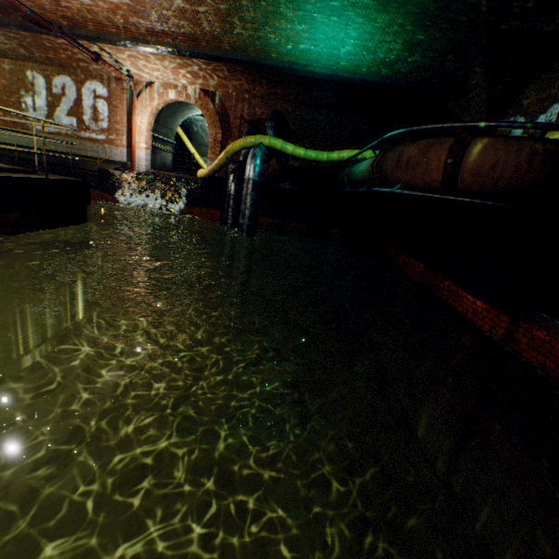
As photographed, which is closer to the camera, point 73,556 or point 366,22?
point 73,556

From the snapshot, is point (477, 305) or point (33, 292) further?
point (33, 292)

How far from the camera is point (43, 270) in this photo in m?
7.57

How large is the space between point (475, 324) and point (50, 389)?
9467 mm

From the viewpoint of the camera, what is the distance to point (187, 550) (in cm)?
500

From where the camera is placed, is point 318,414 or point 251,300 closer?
point 318,414

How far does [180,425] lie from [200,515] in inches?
83.4

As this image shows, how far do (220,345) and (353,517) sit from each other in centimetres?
706

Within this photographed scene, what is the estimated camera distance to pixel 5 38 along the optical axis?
1221 centimetres

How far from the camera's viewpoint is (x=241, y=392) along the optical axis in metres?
8.98

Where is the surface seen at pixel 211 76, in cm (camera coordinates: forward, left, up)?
(1280, 297, 870)

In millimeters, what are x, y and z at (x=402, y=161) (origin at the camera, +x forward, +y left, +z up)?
(5601, -2269, 2190)

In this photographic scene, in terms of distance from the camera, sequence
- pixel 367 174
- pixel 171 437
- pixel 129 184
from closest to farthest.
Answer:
pixel 171 437, pixel 367 174, pixel 129 184

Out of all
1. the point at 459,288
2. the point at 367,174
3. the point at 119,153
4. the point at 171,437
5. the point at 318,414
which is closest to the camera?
the point at 459,288

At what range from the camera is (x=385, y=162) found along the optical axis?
622cm

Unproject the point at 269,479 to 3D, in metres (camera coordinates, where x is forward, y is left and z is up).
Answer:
(6.41, 0.22, -4.32)

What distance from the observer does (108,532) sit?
198 inches

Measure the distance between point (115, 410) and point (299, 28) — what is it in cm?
1095

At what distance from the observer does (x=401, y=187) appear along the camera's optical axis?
5941 mm

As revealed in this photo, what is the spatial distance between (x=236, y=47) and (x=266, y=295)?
944 cm

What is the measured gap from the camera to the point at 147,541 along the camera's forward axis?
5.01 metres

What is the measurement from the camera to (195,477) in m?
6.23

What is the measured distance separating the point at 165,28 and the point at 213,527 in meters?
12.6
